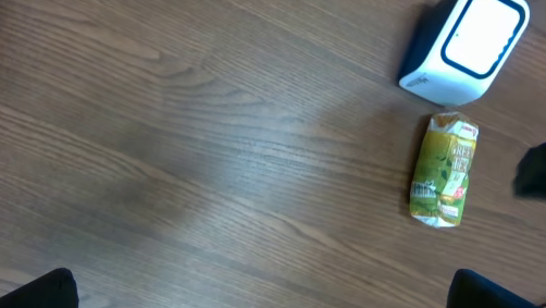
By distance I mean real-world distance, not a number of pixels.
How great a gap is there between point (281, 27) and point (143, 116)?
0.643ft

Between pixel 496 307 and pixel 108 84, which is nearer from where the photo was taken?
pixel 496 307

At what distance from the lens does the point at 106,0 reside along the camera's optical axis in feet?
1.269

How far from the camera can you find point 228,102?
418 mm

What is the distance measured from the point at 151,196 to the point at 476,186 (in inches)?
17.05

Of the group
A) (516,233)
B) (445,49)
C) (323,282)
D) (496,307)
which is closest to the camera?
(496,307)

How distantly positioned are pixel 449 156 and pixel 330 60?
0.184 meters

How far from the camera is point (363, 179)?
1.505 ft

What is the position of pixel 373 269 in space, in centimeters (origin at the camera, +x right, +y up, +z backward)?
(13.1, -15.1, -46.2)

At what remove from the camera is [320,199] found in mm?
445

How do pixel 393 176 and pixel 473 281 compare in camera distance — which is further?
pixel 393 176

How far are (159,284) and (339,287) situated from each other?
0.225 m

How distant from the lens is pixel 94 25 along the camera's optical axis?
0.384 m

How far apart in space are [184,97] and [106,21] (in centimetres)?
11.9

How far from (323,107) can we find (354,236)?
17.0cm

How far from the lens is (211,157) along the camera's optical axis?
41.4 cm

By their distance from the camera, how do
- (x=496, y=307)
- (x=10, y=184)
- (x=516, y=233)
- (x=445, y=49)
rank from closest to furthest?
(x=496, y=307) → (x=10, y=184) → (x=445, y=49) → (x=516, y=233)

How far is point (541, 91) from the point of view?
1.711 ft

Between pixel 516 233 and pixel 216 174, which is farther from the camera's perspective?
pixel 516 233

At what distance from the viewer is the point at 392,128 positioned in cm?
46.8

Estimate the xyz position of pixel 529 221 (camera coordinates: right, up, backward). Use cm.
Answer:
(36.9, -9.8, -51.9)

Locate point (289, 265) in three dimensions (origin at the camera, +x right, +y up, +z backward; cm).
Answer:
(2.0, -13.8, -43.6)

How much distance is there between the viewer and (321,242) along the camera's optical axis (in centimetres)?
44.5
